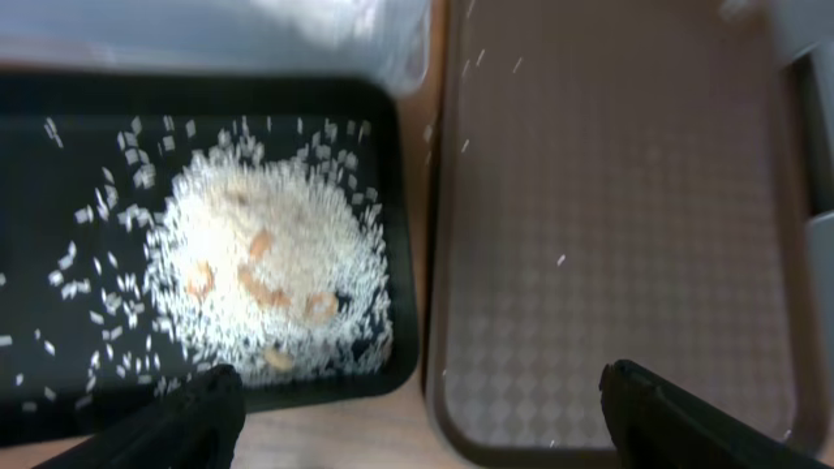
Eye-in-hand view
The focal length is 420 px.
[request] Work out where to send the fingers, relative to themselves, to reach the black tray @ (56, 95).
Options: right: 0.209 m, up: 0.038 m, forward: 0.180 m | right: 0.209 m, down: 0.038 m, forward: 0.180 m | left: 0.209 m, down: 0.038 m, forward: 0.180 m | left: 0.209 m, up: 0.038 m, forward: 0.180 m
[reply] left: 0.209 m, up: 0.038 m, forward: 0.180 m
